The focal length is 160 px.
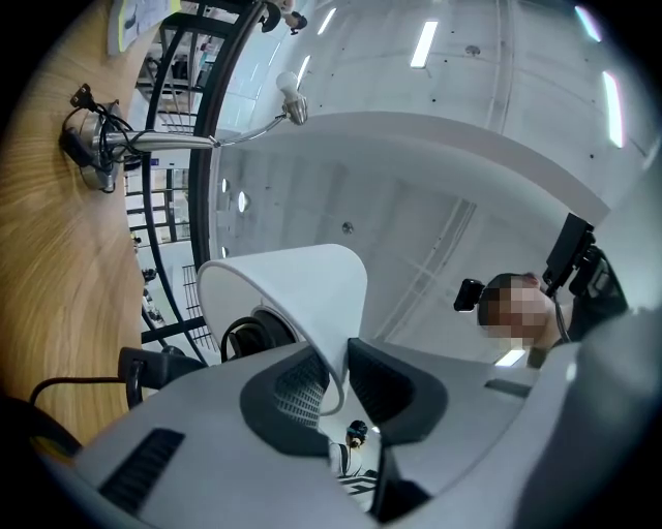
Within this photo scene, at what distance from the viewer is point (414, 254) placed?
2239 millimetres

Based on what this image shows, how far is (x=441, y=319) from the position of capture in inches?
82.11

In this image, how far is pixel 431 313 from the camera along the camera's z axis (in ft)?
7.143

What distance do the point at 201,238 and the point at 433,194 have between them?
2.553 meters

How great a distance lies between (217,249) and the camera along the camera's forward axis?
21.812ft

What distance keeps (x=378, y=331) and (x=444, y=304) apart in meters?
1.384

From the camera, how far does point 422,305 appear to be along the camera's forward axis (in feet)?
7.431

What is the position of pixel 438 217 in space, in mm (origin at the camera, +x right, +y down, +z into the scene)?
(1473, -663, 1913)

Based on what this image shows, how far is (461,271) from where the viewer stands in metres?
1.812

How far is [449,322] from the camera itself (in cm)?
199.8

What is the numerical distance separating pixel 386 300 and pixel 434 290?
0.863 metres

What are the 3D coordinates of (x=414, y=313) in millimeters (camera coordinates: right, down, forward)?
(1350, 823, 2377)

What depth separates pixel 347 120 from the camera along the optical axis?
1.172 m

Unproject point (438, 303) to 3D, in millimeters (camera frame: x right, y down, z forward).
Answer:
(1601, 595, 2096)

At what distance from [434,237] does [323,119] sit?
2.065 meters

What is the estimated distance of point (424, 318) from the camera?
7.438 feet
